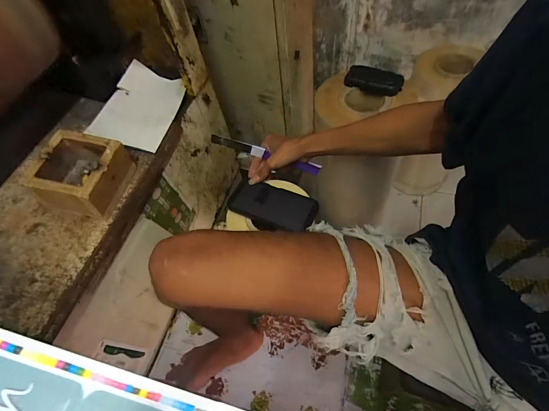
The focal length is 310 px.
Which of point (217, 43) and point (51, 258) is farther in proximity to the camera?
point (217, 43)

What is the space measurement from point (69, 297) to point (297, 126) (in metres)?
0.80

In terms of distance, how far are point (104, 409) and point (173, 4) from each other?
635mm

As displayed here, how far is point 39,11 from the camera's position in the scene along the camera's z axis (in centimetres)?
49.9

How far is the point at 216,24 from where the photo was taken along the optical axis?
0.80 metres

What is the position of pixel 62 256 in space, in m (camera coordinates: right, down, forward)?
(-0.351, 0.084, 0.508)

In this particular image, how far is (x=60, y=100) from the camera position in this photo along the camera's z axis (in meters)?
0.68

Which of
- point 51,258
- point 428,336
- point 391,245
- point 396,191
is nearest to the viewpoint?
point 428,336

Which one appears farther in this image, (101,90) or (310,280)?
(101,90)

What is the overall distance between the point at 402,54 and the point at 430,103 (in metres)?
0.68

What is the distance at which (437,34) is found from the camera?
895 millimetres

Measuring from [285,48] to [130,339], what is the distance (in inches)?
31.26

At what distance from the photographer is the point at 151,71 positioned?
723 mm

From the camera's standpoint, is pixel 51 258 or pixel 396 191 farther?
pixel 396 191

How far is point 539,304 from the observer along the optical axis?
0.914 feet

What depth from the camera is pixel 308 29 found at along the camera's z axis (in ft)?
2.54

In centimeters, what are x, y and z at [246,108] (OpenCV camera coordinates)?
(-9.5, -32.5, 102.1)

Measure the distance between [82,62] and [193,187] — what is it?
351 millimetres

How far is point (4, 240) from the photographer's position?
51.7 centimetres

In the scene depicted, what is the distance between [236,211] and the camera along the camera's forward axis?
0.61 m

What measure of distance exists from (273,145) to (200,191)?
0.28 metres

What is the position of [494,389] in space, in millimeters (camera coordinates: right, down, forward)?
(263, 220, 365)

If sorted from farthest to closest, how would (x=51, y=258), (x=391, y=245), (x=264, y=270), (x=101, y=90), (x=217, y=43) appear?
(x=217, y=43) > (x=101, y=90) > (x=51, y=258) > (x=391, y=245) > (x=264, y=270)
